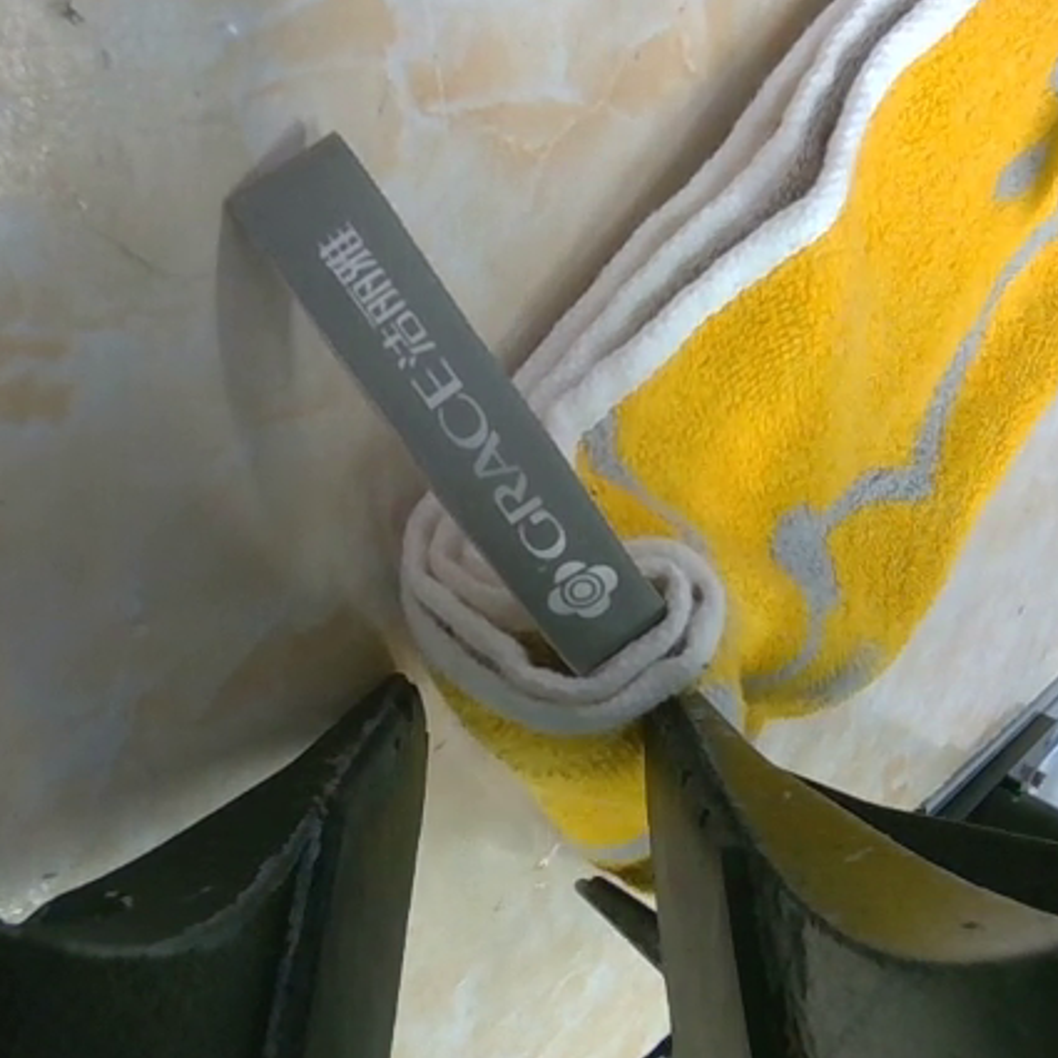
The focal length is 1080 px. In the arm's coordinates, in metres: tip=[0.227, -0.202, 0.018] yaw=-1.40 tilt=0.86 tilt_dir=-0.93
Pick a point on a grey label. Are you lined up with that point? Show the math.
Grey label: at (312, 212)
Where the gripper would land if lowered straight down: (525, 699)
Offset right in the image ≈ -0.024 m
Offset up in the image ≈ 0.068 m
Image right, in the arm's axes = (cos(yaw), sin(yaw)) = (cos(-1.40), sin(-1.40)) = (0.170, -0.985)
Image up, in the arm's axes = (-sin(yaw), cos(yaw)) = (0.985, 0.170)
Move = offset right * image right + offset up * image up = -0.024 * (0.170, -0.985) + 0.068 * (0.985, 0.170) = (0.063, 0.035) m
Goal = tip + move = (0.227, -0.202) + (0.063, 0.035) = (0.290, -0.167) m
Length of the move = sqrt(0.063^2 + 0.035^2) = 0.072 m
Lined up (within 0.02 m)? 0.072 >= 0.02, so no
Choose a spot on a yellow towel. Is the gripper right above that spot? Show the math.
Yellow towel: at (797, 374)
Where the gripper would land if lowered straight down: (525, 699)
Offset right in the image ≈ 0.062 m
Offset up in the image ≈ 0.031 m
Image right, in the arm's axes = (cos(yaw), sin(yaw)) = (cos(-1.40), sin(-1.40)) = (0.170, -0.985)
Image up, in the arm's axes = (-sin(yaw), cos(yaw)) = (0.985, 0.170)
Move = offset right * image right + offset up * image up = 0.062 * (0.170, -0.985) + 0.031 * (0.985, 0.170) = (0.041, -0.056) m
Goal = tip + move = (0.227, -0.202) + (0.041, -0.056) = (0.268, -0.258) m
Length of the move = sqrt(0.041^2 + (-0.056)^2) = 0.069 m
Lined up (within 0.02 m)? 0.069 >= 0.02, so no
